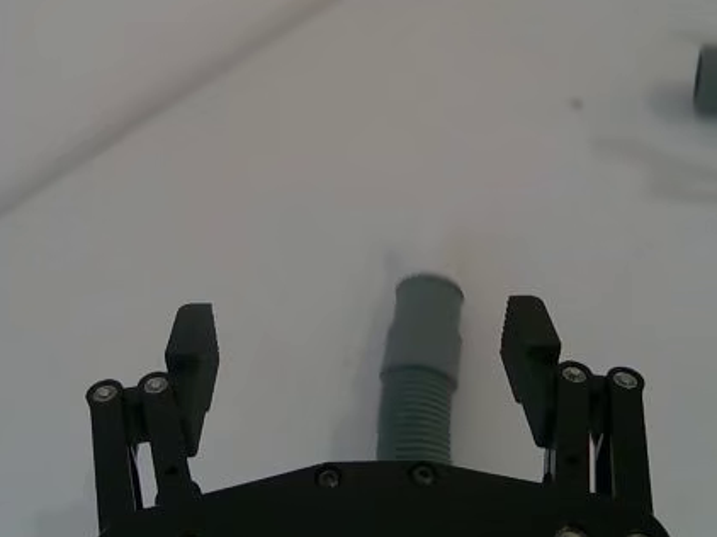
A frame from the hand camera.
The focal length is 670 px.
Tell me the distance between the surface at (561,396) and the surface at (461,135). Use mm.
Best guess: 214 millimeters.
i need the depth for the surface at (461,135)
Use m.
0.334 meters from the camera.
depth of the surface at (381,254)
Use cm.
Roughly 30.0 centimeters.
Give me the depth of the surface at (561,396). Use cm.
I'd estimate 14.2 centimeters.
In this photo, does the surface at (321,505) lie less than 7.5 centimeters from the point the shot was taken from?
no
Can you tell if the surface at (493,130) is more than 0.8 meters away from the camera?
no
